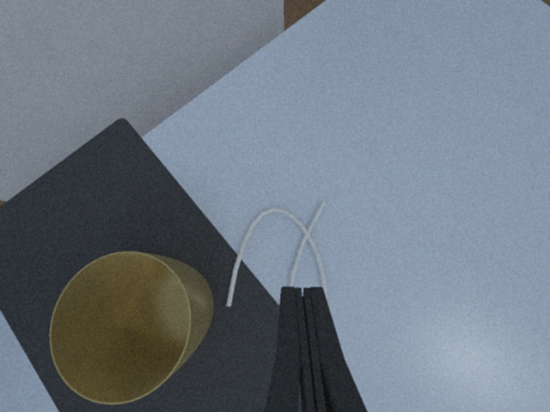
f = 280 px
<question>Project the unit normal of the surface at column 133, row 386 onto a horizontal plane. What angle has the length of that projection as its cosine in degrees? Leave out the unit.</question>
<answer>1</answer>
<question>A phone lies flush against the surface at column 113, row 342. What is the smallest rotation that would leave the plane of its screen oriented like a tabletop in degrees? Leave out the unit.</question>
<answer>84</answer>
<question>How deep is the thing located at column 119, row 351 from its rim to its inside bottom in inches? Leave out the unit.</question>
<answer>3</answer>
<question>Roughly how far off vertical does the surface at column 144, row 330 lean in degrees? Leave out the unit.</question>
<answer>90</answer>
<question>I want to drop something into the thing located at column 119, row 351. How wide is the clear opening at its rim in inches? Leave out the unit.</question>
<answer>4</answer>
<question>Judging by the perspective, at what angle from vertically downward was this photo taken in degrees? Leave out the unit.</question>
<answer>13</answer>
